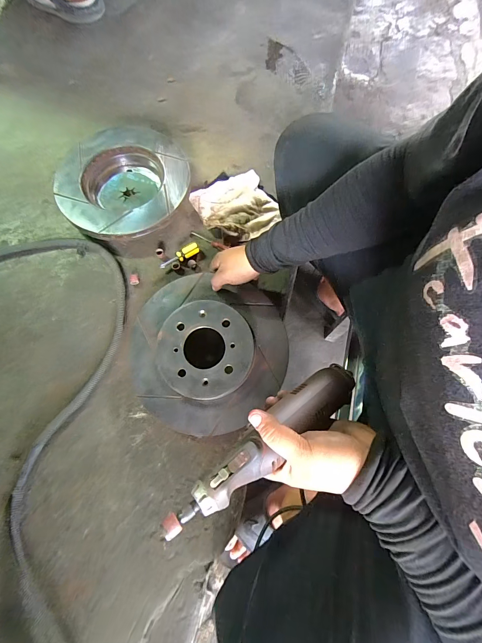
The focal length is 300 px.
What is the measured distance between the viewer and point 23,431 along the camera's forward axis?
473 millimetres

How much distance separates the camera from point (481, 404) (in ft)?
0.511

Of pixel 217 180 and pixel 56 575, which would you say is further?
pixel 217 180

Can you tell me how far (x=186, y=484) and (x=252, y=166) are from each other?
0.626 meters

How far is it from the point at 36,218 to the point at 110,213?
0.171 m

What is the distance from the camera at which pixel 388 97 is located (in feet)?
3.468

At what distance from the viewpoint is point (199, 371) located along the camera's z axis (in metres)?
0.455

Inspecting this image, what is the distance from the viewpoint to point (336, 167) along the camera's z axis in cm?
40.8

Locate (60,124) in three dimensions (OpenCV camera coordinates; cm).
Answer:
(-41.4, -45.2, 69.4)

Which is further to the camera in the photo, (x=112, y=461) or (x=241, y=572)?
(x=112, y=461)

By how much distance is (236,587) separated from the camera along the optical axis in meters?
0.396

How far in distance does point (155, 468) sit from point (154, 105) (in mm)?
776

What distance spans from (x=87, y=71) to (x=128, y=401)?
807 mm

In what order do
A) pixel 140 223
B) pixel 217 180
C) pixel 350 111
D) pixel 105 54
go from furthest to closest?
pixel 350 111 > pixel 105 54 > pixel 217 180 > pixel 140 223

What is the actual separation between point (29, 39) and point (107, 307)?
78.9 cm

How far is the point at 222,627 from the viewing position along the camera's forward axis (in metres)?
0.364

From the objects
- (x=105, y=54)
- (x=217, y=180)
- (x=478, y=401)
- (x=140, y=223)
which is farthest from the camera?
(x=105, y=54)

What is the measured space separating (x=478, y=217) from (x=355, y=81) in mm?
1294

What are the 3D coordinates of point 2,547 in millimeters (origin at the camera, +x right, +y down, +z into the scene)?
(-333, 316, 426)

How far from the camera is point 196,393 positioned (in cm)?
44.8

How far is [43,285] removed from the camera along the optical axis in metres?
0.554

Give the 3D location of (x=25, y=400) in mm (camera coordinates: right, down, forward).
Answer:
(-347, 127, 490)

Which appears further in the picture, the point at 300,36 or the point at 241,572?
the point at 300,36
